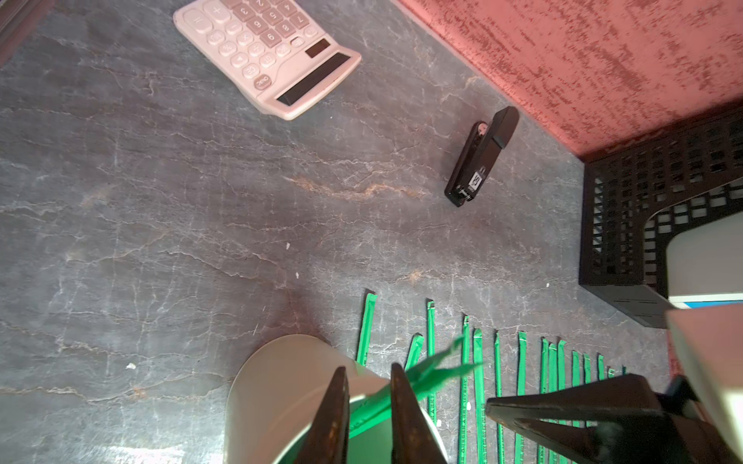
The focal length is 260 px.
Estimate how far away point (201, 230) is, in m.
0.231
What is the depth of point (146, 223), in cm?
21.4
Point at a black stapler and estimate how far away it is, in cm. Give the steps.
Position in the image: (488, 139)
Opposite edges: (450, 200), (507, 106)
Apparent size = √((507 − 450)² + (200 − 106)²) = 110 px
Actual size ≈ 15.1 cm
Distance from the camera = focal length × actual size ÷ apparent size = 260 × 15.1 ÷ 110 = 35.7 cm
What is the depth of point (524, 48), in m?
0.423
